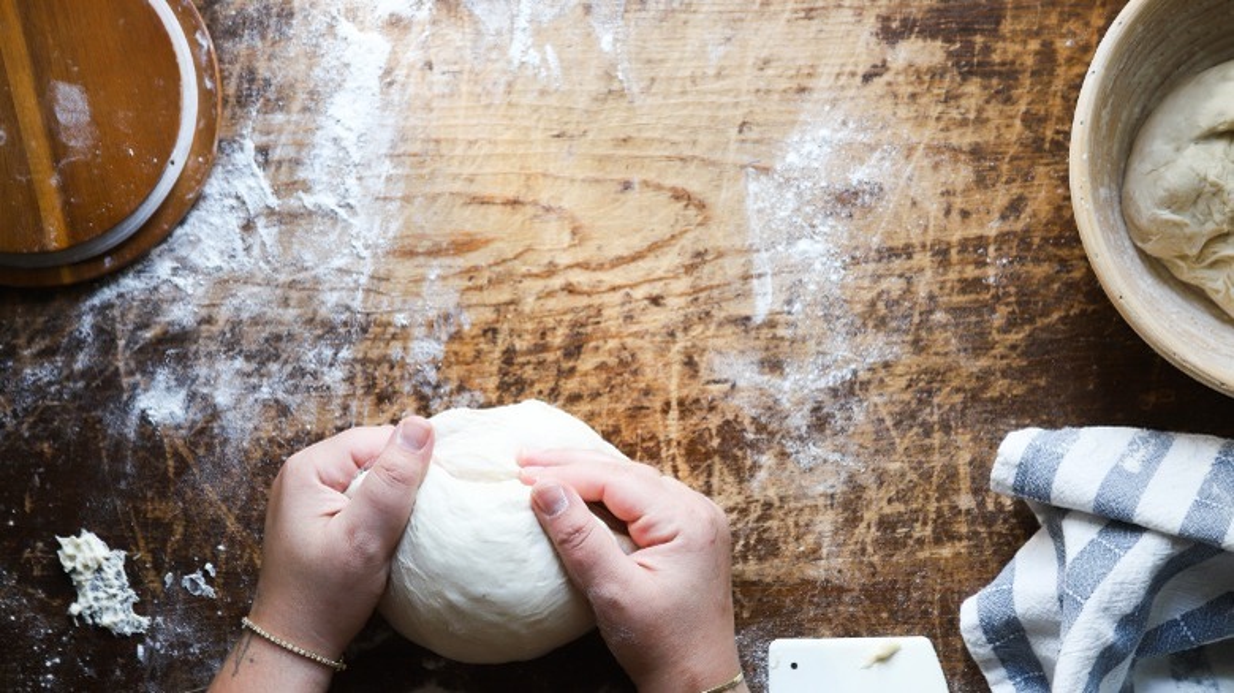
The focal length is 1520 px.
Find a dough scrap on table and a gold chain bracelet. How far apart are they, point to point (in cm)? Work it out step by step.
Dough scrap on table: at (100, 584), depth ≈ 83.9 cm
Gold chain bracelet: at (293, 649), depth ≈ 78.6 cm
Offset across the image ≈ 12.0 cm
Depth offset = 83.9 − 78.6 = 5.3 cm
Total distance = √(offset across the image² + depth offset²) = √(12.0² + 5.3²) = 13.1 cm
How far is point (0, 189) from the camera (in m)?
0.82
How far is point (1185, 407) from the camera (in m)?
0.84
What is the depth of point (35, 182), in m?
0.82
